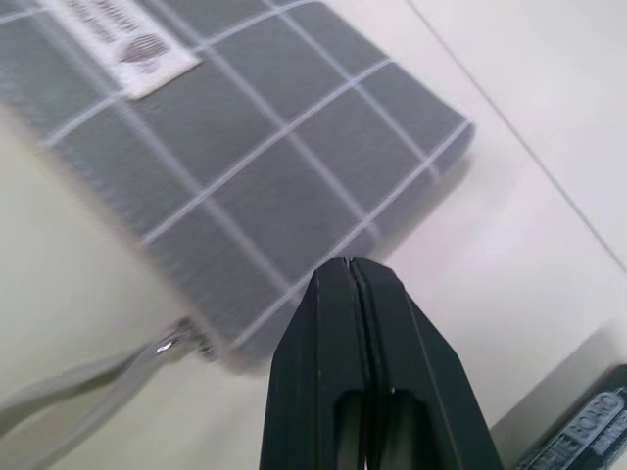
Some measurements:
From the camera's point of view, is the spot at pixel x=500, y=424 or the spot at pixel x=37, y=99 farther away?
[A] the spot at pixel x=500, y=424
[B] the spot at pixel x=37, y=99
Answer: A
How far away does the spot at pixel x=229, y=331 sit from the point where this was shot?
[A] 0.23 m
[B] 0.11 m
Answer: B
how far away is the spot at pixel x=37, y=99 from the spot at pixel x=229, y=331
[A] 0.10 m
[B] 0.06 m
Answer: A
Estimate the camera's range to the spot at pixel x=90, y=42.
[A] 0.09 m
[B] 0.13 m
Answer: B
Tell me the distance from the viewpoint to the spot at pixel x=79, y=159.
[A] 0.24 m
[B] 0.49 m
[C] 0.12 m
[D] 1.00 m
Answer: C
